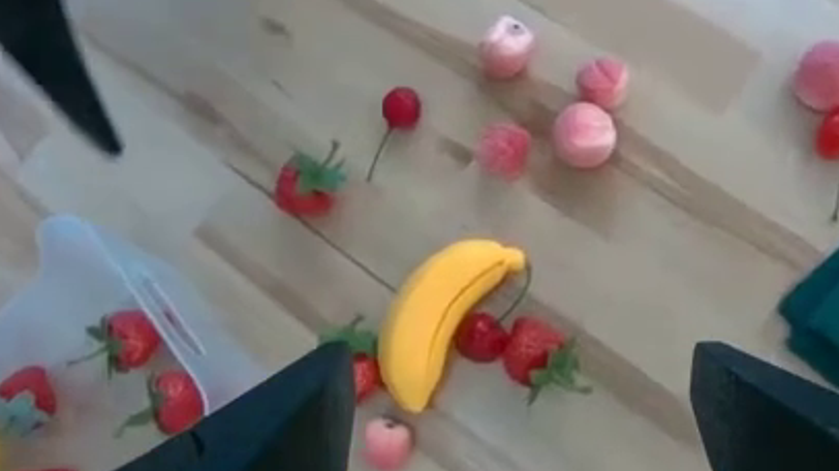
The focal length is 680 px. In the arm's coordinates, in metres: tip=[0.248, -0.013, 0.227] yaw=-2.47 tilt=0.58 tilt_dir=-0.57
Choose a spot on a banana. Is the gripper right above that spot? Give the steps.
Banana: pixel (439, 315)
Spot straight below the gripper: (599, 381)
Error right in the image ~ -0.075 m
Error up in the image ~ 0.031 m
Image right, in the arm's axes = (cos(yaw), sin(yaw)) = (cos(-2.47), sin(-2.47)) = (-0.783, -0.622)
Image up, in the arm's axes = (-sin(yaw), cos(yaw)) = (0.622, -0.783)
Move = error right * image right + error up * image up = -0.075 * (-0.783, -0.622) + 0.031 * (0.622, -0.783) = (0.078, 0.022) m
Goal = tip + move = (0.248, -0.013) + (0.078, 0.022) = (0.326, 0.009) m
Length of the move = sqrt(0.078**2 + 0.022**2) = 0.081 m
Lined up (within 0.02 m)? 0.081 >= 0.02, so no
